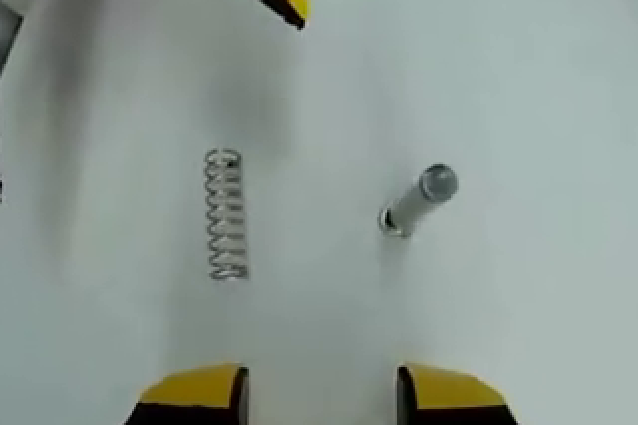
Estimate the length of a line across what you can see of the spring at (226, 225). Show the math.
Actual span ≈ 5.6 cm
Endpoints: (223, 148), (229, 279)
Apparent span = √((229 − 223)² + (279 − 148)²) = 131 px
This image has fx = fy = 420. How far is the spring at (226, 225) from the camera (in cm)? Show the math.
Depth = focal length × actual span ÷ apparent span = 420 × 5.6 ÷ 131 = 18.0 cm
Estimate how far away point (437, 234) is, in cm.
17.2
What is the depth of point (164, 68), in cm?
19.3
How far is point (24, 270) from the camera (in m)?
0.163
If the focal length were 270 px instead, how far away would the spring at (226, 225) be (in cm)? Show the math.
Depth = focal length × actual span ÷ apparent span = 270 × 5.6 ÷ 131 = 11.5 cm
